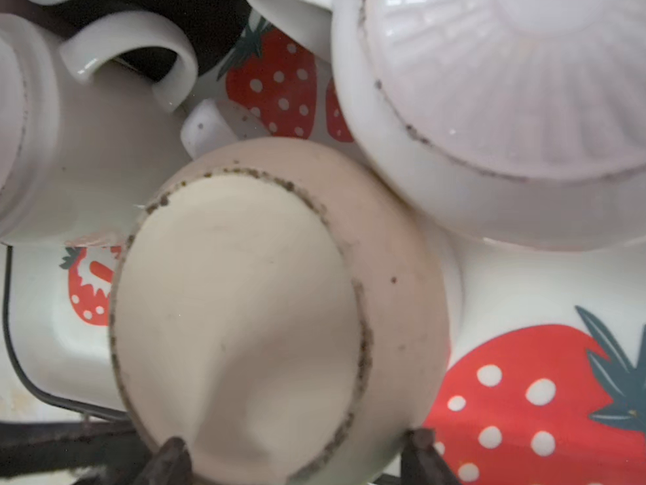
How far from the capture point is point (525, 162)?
0.08 metres

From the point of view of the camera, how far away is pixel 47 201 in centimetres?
15.0

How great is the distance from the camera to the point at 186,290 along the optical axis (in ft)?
0.33

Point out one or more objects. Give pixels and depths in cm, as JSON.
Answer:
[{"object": "mug", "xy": [238, 310], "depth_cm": 9.7}]

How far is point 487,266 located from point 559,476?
2.64 inches

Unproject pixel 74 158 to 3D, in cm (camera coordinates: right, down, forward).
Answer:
(-9.0, -2.9, 15.1)

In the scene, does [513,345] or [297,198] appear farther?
[513,345]

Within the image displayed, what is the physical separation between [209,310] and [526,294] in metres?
0.12

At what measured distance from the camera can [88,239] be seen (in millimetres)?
187

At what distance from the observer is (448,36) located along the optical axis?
3.44 inches

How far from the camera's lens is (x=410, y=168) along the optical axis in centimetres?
9.1

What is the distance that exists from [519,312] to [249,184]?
116 millimetres

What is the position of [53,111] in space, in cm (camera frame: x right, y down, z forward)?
(-9.3, -4.3, 14.3)

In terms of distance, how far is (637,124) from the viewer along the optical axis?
7.7 cm

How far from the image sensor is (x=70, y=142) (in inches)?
5.85

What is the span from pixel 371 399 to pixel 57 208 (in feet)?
0.43

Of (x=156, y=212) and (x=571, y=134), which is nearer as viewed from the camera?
(x=571, y=134)

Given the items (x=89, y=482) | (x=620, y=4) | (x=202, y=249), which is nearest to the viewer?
(x=620, y=4)
